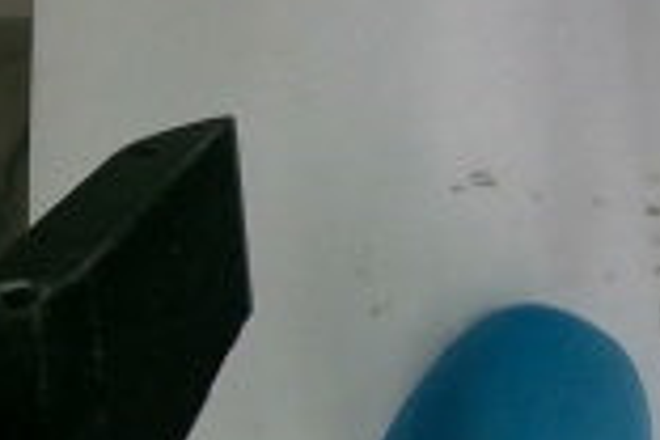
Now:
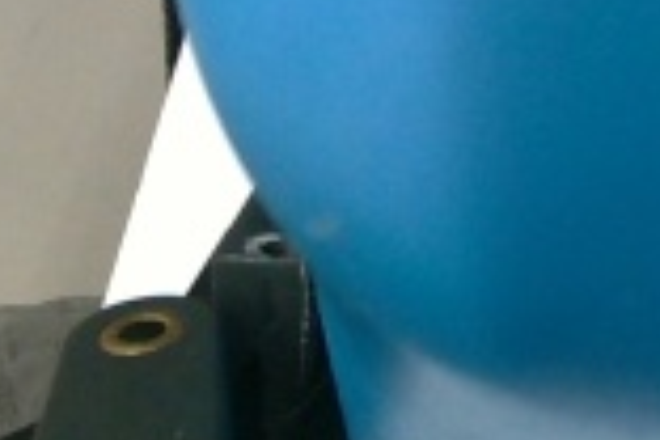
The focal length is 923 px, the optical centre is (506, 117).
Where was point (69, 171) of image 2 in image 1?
out of view
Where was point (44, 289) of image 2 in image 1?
out of view
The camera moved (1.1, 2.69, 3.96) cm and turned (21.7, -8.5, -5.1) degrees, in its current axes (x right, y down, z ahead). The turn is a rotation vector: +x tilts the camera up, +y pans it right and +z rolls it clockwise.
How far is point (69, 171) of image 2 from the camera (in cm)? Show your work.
In image 1: out of view, so can't triangulate
Estimated depth: about 110.7 cm
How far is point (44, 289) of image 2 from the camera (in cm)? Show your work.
In image 1: out of view, so can't triangulate
Estimated depth: about 101.7 cm
